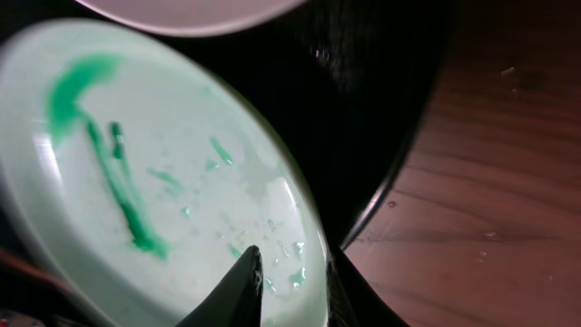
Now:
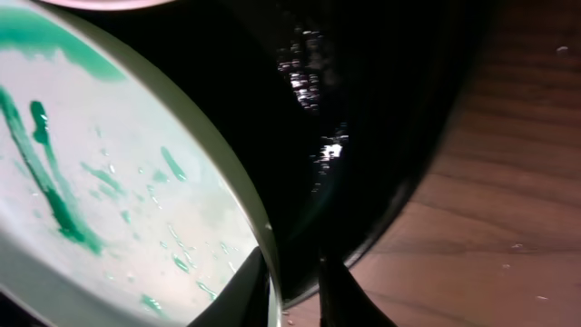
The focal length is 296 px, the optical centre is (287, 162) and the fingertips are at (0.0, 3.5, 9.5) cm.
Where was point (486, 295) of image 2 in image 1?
[468, 282]
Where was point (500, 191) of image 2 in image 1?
[472, 184]
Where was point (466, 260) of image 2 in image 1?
[449, 247]
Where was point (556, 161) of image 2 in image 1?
[512, 158]
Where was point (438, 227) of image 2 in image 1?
[425, 217]
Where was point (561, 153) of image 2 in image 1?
[515, 151]
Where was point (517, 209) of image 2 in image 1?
[487, 200]
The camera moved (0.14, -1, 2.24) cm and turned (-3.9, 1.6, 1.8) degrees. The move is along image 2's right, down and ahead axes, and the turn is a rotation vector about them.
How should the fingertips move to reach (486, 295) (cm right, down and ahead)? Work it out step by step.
In image 1: (468, 282)
Lens distortion: small
With the camera's turn undone = (468, 282) rotated by (3.9, -1.6, -1.8) degrees = (456, 252)
Parallax in y = 252 - 295 = -43 px
Pixels from centre = 252 - 162 = 90 px
Depth = (focal length × move down - pixels from centre × move ahead) / parallax = (296 × (-1) - 90 × 2.24) / (-43) = (-296 - 201.6) / (-43) = -497.6 / (-43) = 11.6 cm
Right of the camera = (x - centre x) × depth / focal length = (486 - 287) × 11.6 / 296 = 7.8 cm
Down from the camera = (y - centre y) × depth / focal length = (295 - 162) × 11.6 / 296 = 5.2 cm
From the fingertips = (right, down, depth) - fingertips = (7.8, 5.2, 11.6) - (0.0, 3.5, 9.5) = (7.8, 1.7, 2.1) cm
Would the fingertips close on that exact spot? no
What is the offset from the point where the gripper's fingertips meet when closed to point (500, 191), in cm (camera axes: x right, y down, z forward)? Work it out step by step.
In image 1: (472, 184)
Lens distortion: small
With the camera's turn undone = (472, 184) rotated by (3.9, -1.6, -1.8) degrees = (461, 158)
Parallax in x = 461 - 500 = -39 px
Pixels from centre = 461 - 287 = 174 px
Depth = (focal length × move right - pixels from centre × move ahead) / parallax = (296 × 0.14 - 174 × 2.24) / (-39) = (41.44 - 389.76) / (-39) = -348.32 / (-39) = 8.9 cm
Right of the camera = (x - centre x) × depth / focal length = (500 - 287) × 8.9 / 296 = 6.4 cm
Down from the camera = (y - centre y) × depth / focal length = (191 - 162) × 8.9 / 296 = 0.9 cm
From the fingertips = (right, down, depth) - fingertips = (6.4, 0.9, 8.9) - (0.0, 3.5, 9.5) = (6.4, -2.6, -0.6) cm
Would the fingertips close on that exact spot? no
